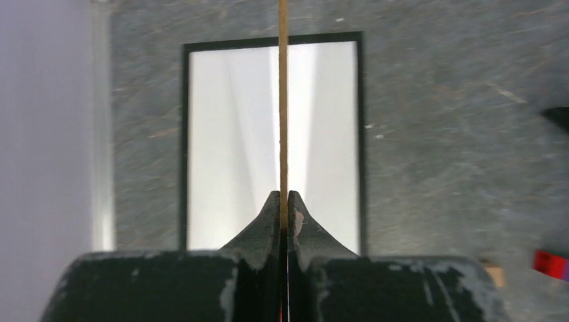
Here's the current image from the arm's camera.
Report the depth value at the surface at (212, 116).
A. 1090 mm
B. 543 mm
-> B.
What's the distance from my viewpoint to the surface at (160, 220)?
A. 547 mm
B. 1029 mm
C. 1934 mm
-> A.
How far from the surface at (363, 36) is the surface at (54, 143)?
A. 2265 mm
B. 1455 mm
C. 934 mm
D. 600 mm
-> D.
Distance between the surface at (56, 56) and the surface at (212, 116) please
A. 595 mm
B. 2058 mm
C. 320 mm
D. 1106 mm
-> C.
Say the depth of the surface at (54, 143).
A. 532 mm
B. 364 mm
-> A.
